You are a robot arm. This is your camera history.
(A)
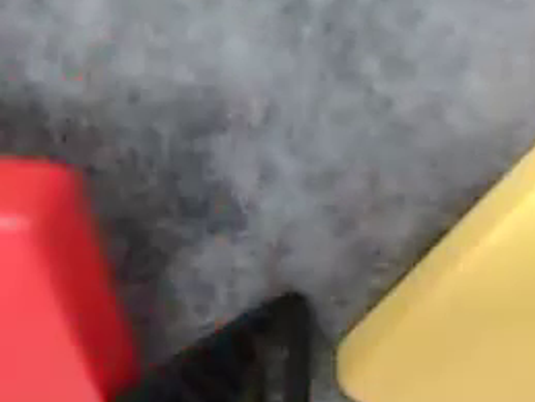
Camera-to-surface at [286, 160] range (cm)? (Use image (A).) 11.0
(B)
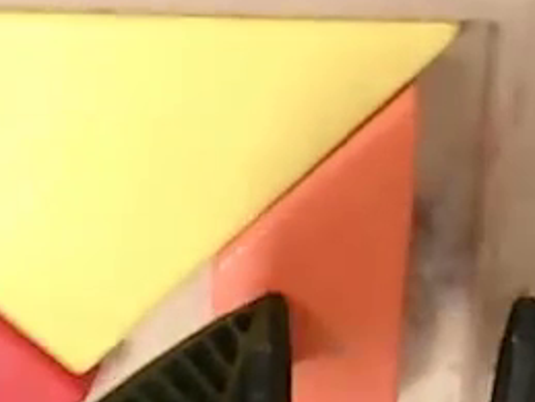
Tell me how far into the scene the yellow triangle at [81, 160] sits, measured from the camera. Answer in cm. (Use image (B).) 12.7
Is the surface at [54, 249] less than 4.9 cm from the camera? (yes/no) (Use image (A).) no
